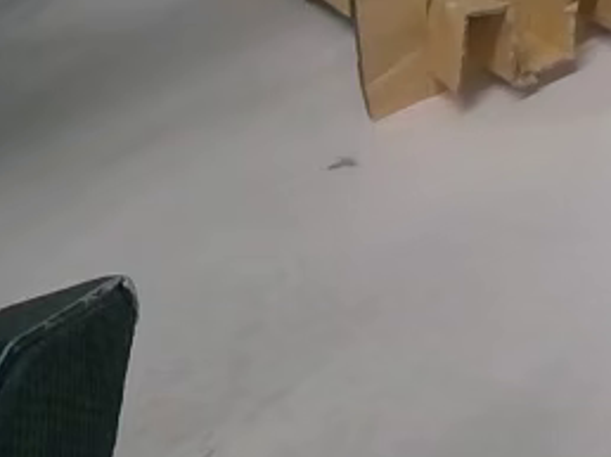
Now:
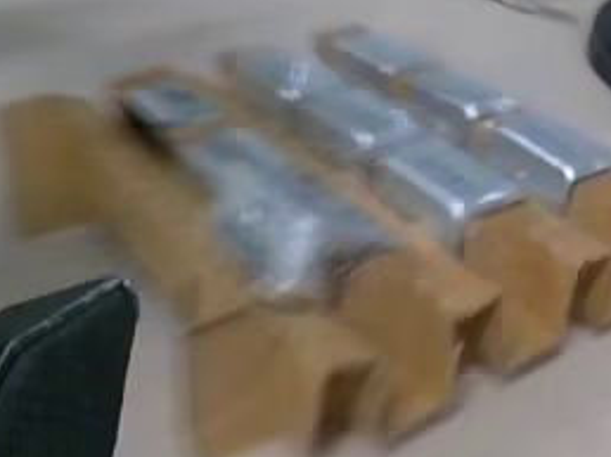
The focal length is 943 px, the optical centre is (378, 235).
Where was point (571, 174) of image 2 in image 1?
out of view
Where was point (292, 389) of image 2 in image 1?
[441, 42]
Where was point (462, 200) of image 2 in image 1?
out of view
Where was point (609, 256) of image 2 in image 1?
out of view
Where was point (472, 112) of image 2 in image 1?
out of view
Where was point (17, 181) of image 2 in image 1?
out of view
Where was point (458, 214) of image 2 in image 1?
out of view
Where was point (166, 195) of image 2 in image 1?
out of view
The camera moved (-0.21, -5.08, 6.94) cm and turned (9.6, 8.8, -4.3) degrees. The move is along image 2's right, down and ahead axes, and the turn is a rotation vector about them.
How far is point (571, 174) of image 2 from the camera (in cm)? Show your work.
Match in image 1: out of view, so can't triangulate
Depth ≈ 29.9 cm
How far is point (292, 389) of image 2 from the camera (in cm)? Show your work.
Match in image 1: (441, 42)
Lens distortion: small
Corrected for the turn = (441, 42) rotated by (-9.6, -8.8, 4.3) degrees = (304, 202)
Disparity in y = 202 − 389 = -187 px
Pixels from centre = 202 − 235 = -33 px
Depth = (focal length × move down − pixels from centre × move ahead) ÷ disparity = (943 × (-5.08) − (-33) × 6.94) ÷ (-187) = (-4790.44 − (-229.02)) ÷ (-187) = -4561.42 ÷ (-187) = 24.4 cm
